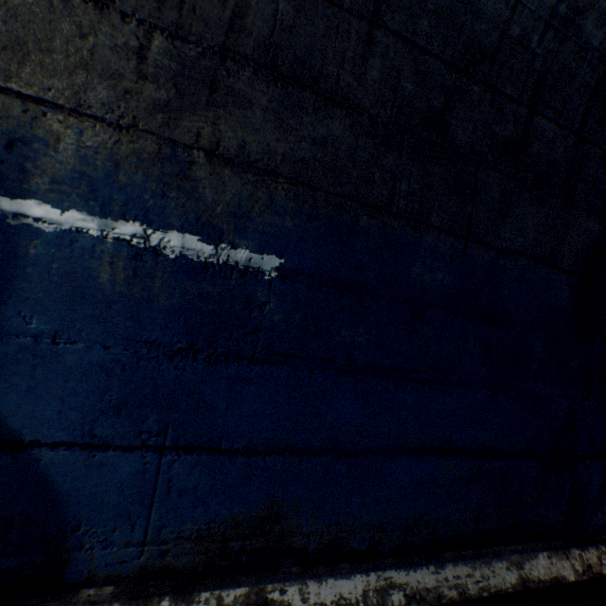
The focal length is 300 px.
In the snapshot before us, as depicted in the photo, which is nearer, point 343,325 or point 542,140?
point 343,325

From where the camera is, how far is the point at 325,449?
1183mm

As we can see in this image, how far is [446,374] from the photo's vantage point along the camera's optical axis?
4.44 feet

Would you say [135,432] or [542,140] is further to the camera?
[542,140]

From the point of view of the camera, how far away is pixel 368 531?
1261 millimetres

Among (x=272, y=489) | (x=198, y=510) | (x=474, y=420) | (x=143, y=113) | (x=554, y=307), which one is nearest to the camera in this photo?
(x=143, y=113)

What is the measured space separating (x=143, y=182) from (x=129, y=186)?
0.14ft

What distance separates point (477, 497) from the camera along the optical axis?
4.74 feet

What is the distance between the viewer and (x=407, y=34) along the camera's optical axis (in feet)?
3.93

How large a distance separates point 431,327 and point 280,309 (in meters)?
0.68

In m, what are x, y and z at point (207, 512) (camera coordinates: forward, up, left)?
(1.05, -0.73, 0.33)

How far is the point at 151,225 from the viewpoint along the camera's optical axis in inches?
37.9

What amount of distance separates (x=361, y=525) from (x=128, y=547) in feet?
2.81

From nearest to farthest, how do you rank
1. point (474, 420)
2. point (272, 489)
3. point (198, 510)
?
1. point (198, 510)
2. point (272, 489)
3. point (474, 420)

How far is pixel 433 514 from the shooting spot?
1.36 metres

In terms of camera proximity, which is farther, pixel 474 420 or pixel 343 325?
pixel 474 420

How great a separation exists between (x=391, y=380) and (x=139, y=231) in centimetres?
109

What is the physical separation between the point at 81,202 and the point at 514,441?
206 centimetres

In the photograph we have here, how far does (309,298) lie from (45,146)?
0.92 meters

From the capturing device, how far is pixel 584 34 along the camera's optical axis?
1381 mm

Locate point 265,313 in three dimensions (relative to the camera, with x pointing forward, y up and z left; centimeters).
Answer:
(109, -4, 13)

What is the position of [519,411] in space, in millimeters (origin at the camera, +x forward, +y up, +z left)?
(1507, -539, -1076)

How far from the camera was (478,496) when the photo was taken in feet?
4.74
